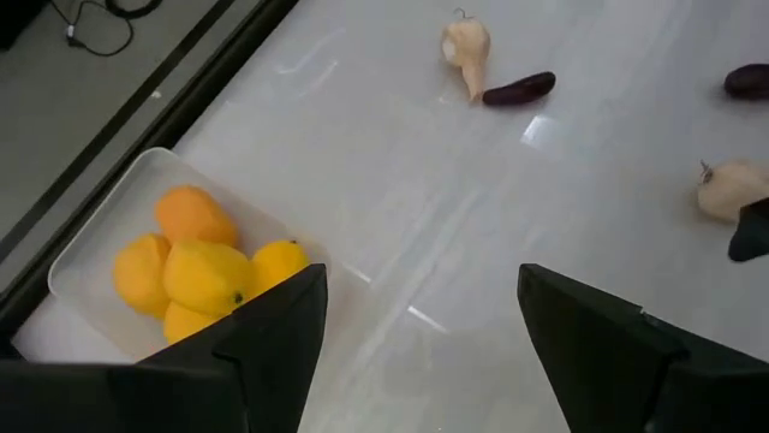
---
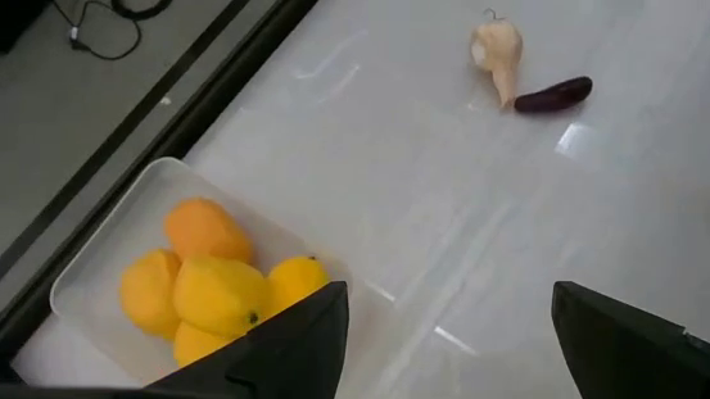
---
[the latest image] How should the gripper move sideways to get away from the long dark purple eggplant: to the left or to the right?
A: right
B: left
B: left

